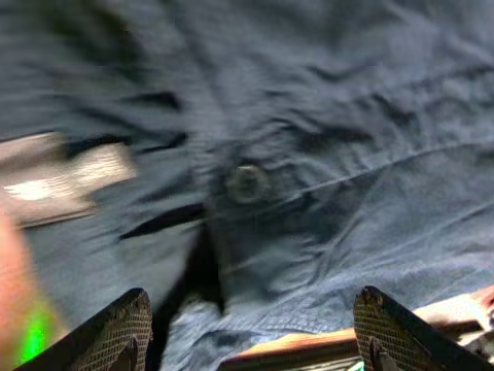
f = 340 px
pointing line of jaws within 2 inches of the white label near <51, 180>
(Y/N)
N.

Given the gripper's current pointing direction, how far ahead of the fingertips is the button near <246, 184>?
9 centimetres more.

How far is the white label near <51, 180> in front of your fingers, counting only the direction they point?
Still 5 centimetres.

